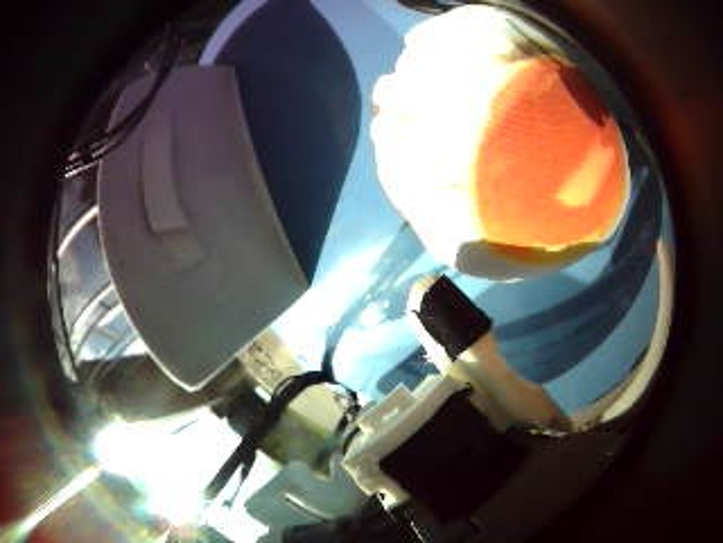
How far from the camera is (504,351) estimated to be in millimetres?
114

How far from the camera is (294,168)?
129mm

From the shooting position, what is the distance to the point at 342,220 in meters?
0.133

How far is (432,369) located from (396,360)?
0.146ft

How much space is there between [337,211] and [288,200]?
58 millimetres

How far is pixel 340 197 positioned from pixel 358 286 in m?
0.079

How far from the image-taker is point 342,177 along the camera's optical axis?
0.115 metres

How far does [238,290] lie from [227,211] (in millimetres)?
68

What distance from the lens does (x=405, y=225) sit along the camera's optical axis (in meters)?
0.111

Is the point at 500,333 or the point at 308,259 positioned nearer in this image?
the point at 500,333

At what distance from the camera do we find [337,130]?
98mm

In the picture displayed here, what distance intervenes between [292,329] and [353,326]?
159mm

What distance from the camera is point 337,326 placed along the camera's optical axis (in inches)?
8.34

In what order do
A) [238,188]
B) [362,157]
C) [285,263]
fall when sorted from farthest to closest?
[285,263]
[238,188]
[362,157]

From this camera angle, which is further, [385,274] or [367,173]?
[385,274]

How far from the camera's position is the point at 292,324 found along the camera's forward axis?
28.2 centimetres

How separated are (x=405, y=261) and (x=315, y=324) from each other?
0.176m

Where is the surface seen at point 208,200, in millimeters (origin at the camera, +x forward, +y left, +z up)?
(104, 122, 54)

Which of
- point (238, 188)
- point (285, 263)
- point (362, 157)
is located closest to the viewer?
point (362, 157)

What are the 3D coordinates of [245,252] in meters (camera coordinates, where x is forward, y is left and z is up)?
(0.132, 0.100, 0.013)

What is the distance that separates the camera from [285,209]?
0.157 meters

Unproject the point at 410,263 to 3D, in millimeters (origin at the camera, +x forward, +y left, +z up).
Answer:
(123, -36, 3)

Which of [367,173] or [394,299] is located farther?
[394,299]
